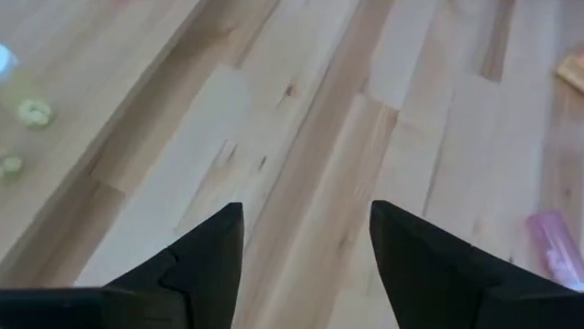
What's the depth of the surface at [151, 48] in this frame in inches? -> approx. 11.0 inches
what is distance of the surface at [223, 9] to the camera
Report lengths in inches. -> approx. 14.3 inches
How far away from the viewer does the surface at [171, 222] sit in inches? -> approx. 10.7 inches
